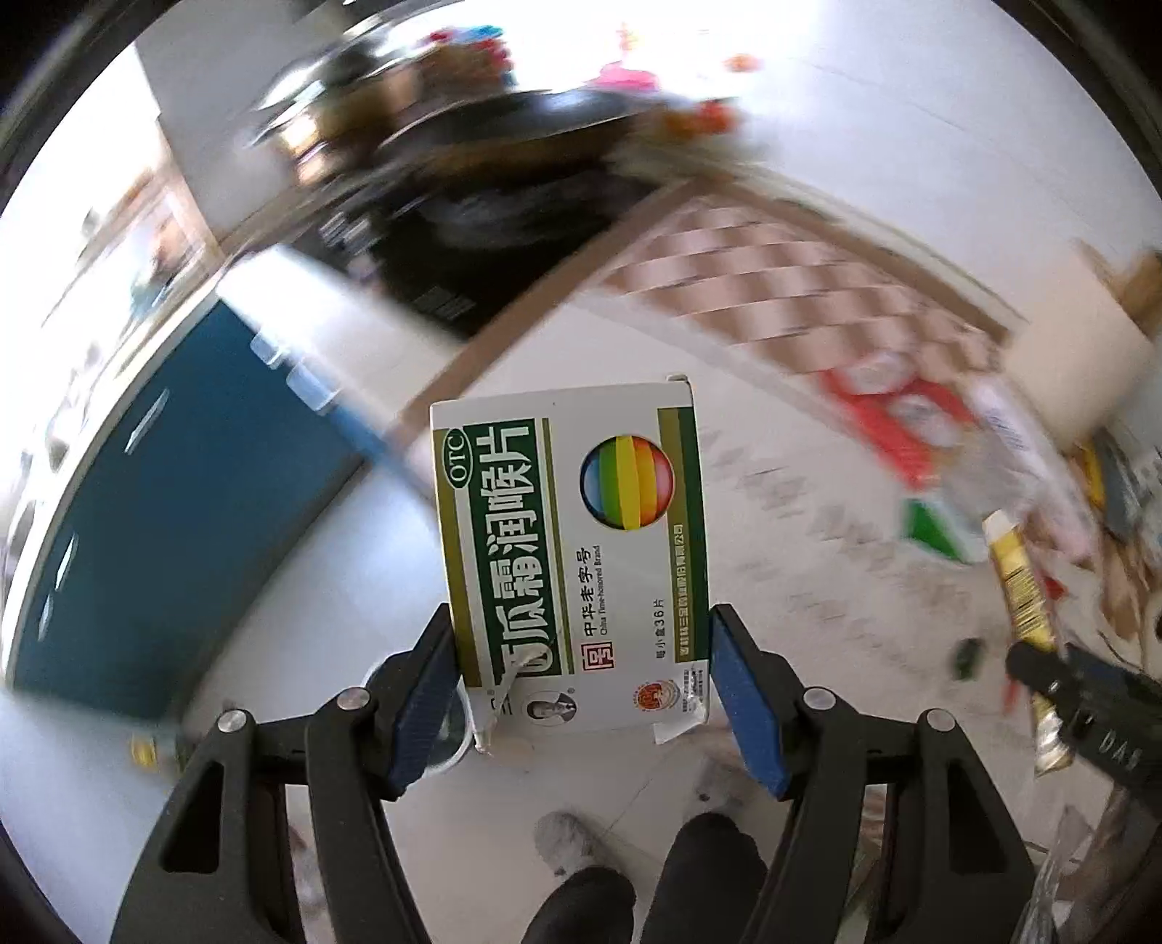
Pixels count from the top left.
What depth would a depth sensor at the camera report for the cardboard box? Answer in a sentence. The cardboard box appears at a camera distance of 4.1 inches.
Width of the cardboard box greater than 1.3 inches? yes
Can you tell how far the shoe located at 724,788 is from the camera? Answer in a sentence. The distance from the camera to the shoe located at 724,788 comes out to 31.7 inches.
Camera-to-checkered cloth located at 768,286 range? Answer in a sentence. The distance from the camera to the checkered cloth located at 768,286 is 16.0 inches.
